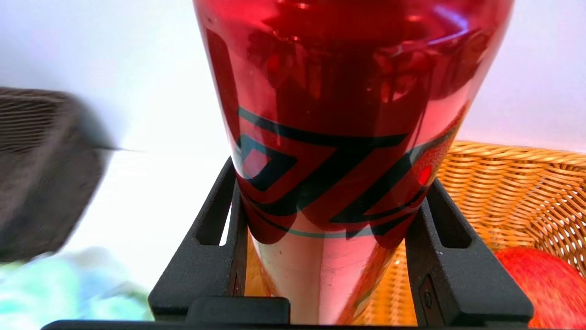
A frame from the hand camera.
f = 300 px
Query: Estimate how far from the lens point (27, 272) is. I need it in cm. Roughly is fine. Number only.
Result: 22
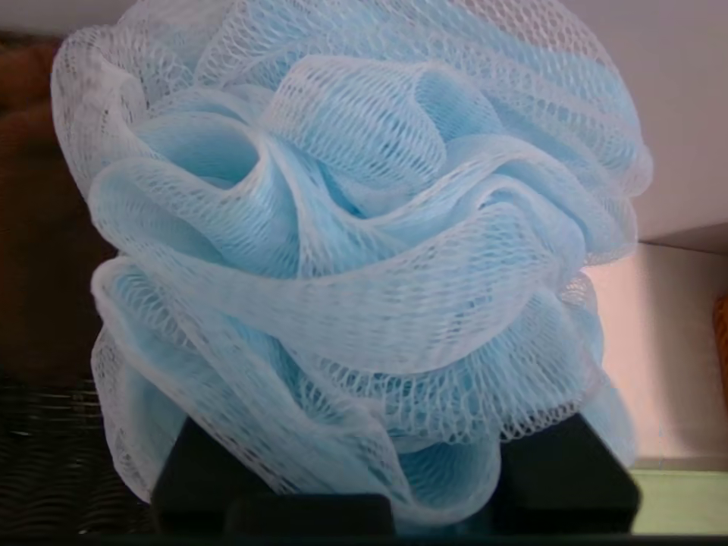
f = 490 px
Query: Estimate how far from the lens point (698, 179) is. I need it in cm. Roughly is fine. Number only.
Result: 33
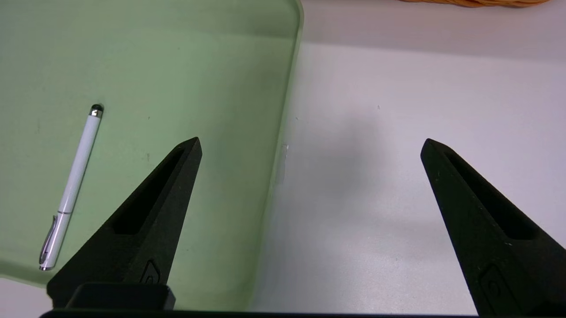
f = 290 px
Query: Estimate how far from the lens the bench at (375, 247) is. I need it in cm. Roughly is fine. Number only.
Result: 21
